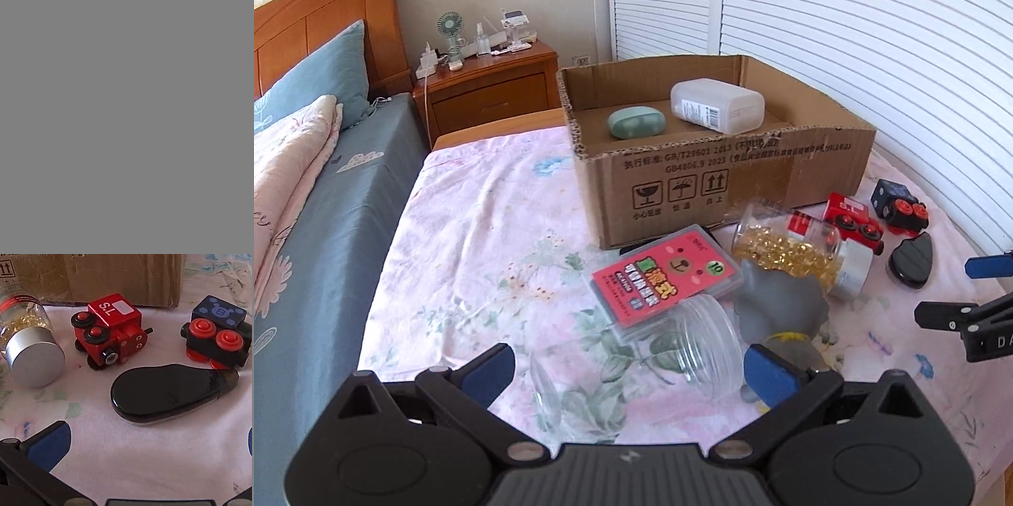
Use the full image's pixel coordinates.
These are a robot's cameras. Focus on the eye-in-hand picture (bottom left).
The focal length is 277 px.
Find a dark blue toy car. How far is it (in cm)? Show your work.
Position in the image: (218, 337)
Edge pixels: (189, 322), (250, 347)
Size in the image = sqrt((250 - 189)^2 + (347 - 322)^2) = 66 px
Real size ≈ 4.7 cm
Depth = focal length * real size / size in the image = 277 * 4.7 / 66 = 19.7 cm
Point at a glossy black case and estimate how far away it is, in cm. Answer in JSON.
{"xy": [166, 393], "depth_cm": 17.4}
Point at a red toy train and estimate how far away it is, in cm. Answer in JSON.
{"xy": [109, 335], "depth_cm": 18.7}
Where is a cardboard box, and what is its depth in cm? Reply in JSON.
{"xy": [81, 263], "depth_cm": 21.3}
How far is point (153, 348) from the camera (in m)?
0.215
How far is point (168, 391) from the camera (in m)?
0.175
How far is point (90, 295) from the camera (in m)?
0.237
